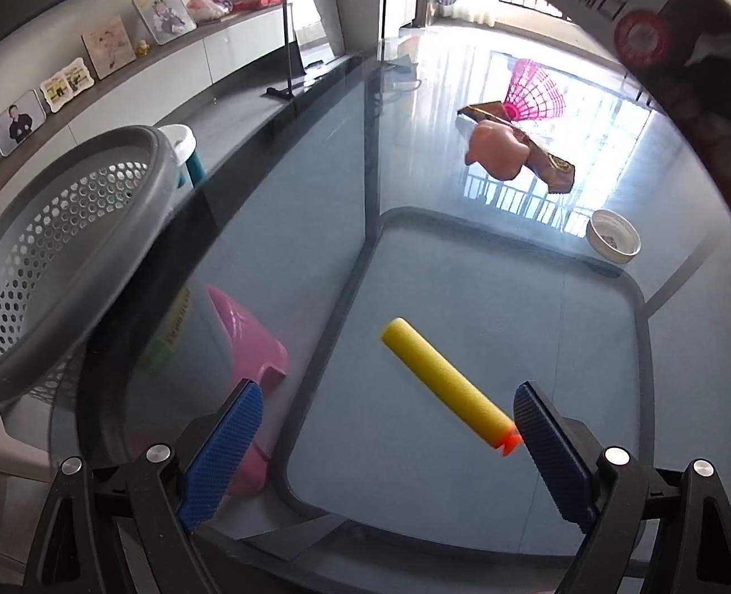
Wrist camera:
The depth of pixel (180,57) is 75.5 centimetres.
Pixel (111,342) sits 14.9 centimetres from the camera.
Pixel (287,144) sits 24.5 centimetres from the camera.
